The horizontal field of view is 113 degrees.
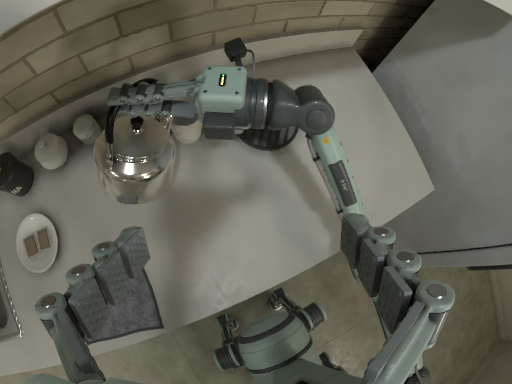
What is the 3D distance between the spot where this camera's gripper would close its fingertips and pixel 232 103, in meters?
0.172

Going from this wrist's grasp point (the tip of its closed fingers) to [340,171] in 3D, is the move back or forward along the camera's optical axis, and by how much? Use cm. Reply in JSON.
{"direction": "forward", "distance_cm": 20.1}

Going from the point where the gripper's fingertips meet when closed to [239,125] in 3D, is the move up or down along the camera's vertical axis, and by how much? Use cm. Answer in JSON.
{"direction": "up", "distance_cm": 10.5}

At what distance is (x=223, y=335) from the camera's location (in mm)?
1044

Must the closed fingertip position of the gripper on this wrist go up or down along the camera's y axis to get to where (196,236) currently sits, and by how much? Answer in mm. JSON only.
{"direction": "down", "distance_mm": 73}

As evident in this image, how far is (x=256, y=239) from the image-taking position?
23.33 inches

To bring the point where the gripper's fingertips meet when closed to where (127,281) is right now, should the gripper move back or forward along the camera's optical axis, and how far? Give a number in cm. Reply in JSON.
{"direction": "back", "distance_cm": 2.8}

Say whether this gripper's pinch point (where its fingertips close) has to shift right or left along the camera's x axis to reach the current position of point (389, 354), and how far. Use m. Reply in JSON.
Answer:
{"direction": "right", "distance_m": 0.043}

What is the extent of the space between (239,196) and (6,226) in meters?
0.668

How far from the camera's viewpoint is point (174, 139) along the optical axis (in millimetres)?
615

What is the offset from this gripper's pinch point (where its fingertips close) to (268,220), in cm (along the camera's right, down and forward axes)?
(3.8, 4.0, 46.0)

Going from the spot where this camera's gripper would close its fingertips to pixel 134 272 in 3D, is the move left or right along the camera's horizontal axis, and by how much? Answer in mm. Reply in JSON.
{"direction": "left", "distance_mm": 59}

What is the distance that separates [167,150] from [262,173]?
0.275 m

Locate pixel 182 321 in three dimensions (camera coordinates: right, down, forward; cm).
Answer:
(-16.5, 29.1, 52.1)

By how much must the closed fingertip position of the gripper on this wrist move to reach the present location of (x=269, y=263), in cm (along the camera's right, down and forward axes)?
(4.0, 13.8, 43.7)

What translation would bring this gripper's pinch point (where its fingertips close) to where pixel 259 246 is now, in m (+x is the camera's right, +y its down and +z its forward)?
(0.017, 0.098, 0.443)

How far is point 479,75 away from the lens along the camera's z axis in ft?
1.586

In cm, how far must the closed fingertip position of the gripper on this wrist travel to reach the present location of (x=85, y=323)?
9.4

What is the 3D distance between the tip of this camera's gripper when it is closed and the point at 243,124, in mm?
181

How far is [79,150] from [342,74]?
0.813 m
